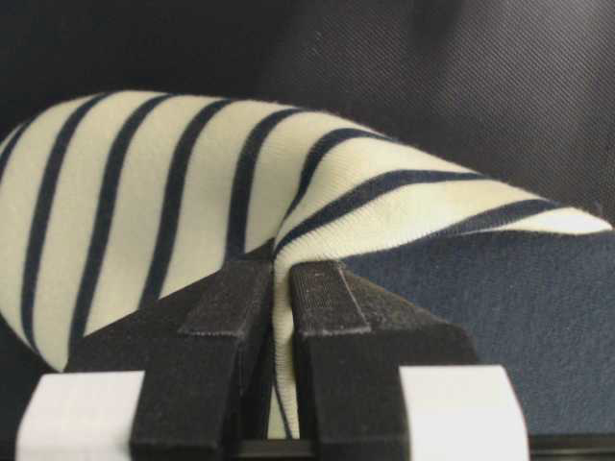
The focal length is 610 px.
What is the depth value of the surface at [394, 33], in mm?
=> 191 millimeters
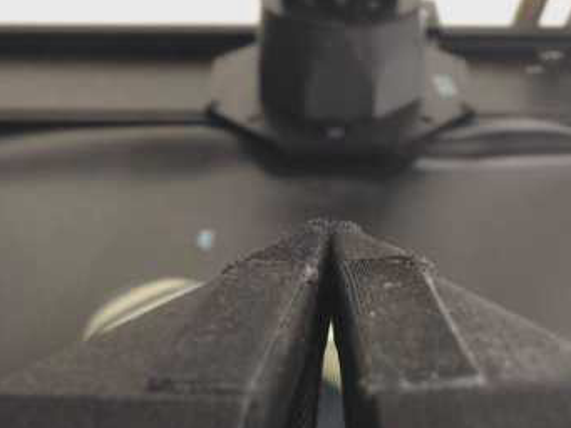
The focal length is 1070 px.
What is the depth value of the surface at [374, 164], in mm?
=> 778 millimeters
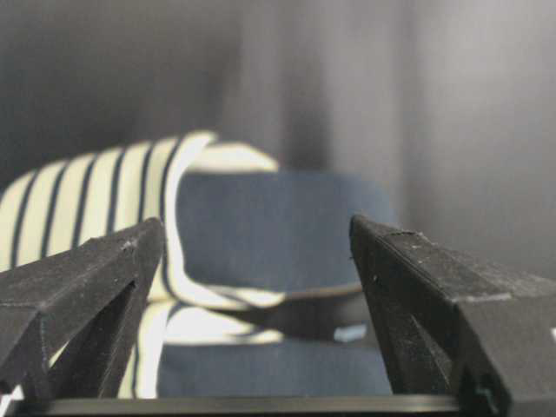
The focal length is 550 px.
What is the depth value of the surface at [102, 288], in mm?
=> 112 millimeters
